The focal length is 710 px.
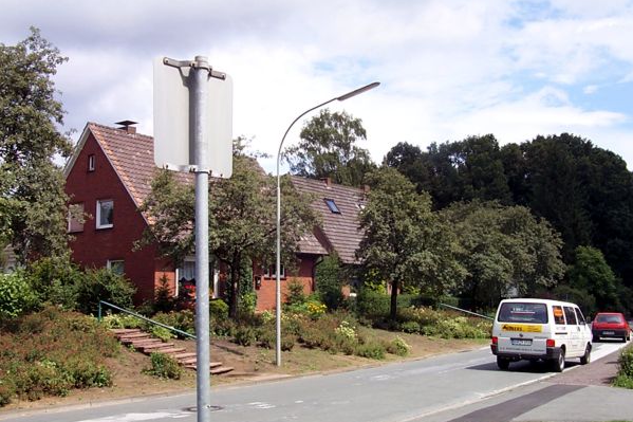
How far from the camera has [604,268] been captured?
68350 mm

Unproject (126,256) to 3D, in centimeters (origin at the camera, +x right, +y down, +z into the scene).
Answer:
(-795, 190, 2993)

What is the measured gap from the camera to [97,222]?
31437 mm

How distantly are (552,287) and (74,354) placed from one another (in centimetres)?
5583

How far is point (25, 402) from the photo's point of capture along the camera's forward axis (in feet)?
48.9

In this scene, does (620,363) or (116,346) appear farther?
(116,346)

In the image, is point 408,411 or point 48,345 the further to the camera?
point 48,345

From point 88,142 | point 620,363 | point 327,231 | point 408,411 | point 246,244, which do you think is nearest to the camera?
point 408,411

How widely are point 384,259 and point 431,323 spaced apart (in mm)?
5294

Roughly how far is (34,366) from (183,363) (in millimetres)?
4612

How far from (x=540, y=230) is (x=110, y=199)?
3487 cm

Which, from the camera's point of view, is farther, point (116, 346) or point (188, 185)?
point (188, 185)

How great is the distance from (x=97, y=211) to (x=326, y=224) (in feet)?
44.6

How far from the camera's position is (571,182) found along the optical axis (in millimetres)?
75472

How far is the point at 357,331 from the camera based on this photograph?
95.0 ft

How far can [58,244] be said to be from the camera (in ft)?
60.8

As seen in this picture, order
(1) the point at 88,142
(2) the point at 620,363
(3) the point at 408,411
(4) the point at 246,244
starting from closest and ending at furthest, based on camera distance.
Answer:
1. (3) the point at 408,411
2. (2) the point at 620,363
3. (4) the point at 246,244
4. (1) the point at 88,142

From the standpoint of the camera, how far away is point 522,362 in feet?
79.5

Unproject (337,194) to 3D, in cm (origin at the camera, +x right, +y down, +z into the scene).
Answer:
(137, -110, 4627)

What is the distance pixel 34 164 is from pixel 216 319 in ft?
29.9

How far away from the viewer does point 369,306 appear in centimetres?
3604

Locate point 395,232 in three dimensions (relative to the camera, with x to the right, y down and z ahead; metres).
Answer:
(3.65, 0.97, 32.77)

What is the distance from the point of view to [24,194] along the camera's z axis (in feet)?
58.4
